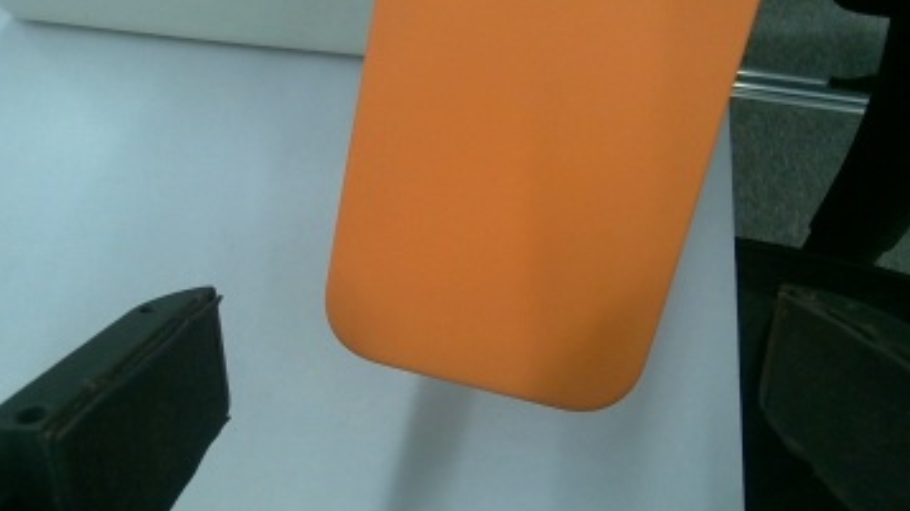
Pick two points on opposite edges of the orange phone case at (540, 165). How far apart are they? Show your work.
Actual span ≈ 7.2 cm
Endpoints: (355, 134), (698, 193)
Span in pixels = √((698 − 355)² + (193 − 134)²) = 348 px
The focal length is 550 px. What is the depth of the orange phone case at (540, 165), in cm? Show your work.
Depth = focal length × actual span / span in pixels = 550 × 7.2 / 348 = 11.4 cm
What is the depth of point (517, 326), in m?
0.122
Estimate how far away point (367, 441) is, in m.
0.184
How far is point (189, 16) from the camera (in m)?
0.273
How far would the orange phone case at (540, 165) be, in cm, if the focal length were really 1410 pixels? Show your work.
Depth = focal length × actual span / span in pixels = 1410 × 7.2 / 348 = 29.2 cm
